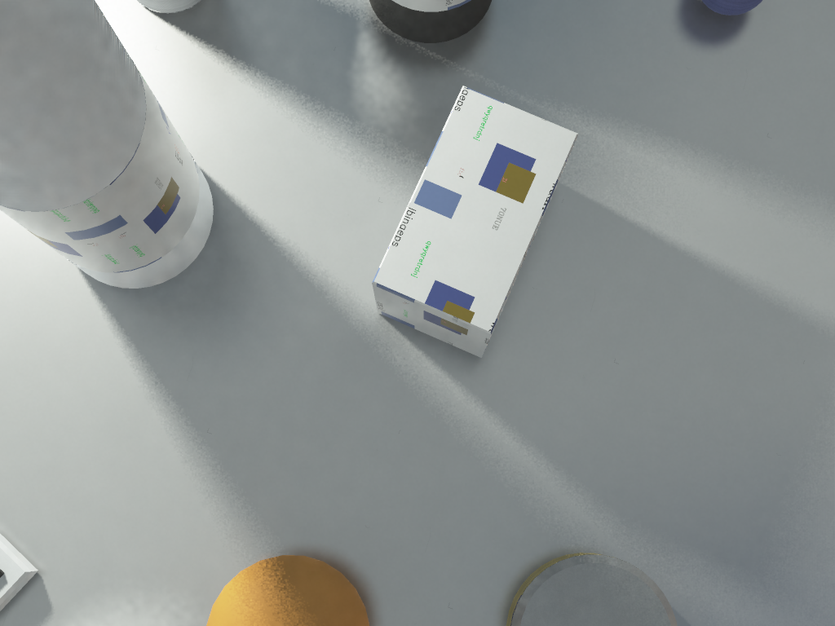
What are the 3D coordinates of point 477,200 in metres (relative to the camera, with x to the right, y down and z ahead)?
(0.030, -0.056, 0.533)

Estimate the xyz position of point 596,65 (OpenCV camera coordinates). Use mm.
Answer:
(105, -145, 631)

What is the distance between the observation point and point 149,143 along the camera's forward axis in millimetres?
473

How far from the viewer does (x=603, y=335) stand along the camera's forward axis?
0.601 metres

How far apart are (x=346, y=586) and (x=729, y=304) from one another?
262 mm

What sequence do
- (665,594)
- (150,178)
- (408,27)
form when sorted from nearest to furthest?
(150,178), (665,594), (408,27)

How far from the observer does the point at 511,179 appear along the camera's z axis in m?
0.535

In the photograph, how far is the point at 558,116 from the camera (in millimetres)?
625

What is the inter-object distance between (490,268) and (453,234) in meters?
0.025

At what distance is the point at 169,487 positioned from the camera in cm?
58.6

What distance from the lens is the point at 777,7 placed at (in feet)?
2.093

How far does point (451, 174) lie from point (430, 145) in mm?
91

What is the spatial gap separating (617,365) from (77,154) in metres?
0.316

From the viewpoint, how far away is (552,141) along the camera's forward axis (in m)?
0.539

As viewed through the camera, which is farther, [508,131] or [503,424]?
[503,424]

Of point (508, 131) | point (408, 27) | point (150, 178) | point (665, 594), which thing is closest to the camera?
point (150, 178)

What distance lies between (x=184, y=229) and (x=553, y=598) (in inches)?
10.55

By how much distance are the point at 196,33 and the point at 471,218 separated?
8.74 inches

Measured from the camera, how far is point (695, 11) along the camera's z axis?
0.638m

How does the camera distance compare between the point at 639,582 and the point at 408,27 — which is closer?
the point at 639,582

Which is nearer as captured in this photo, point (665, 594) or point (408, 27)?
point (665, 594)

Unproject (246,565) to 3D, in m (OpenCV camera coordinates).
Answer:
(-0.092, 0.135, 0.578)

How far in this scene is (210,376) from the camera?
597mm
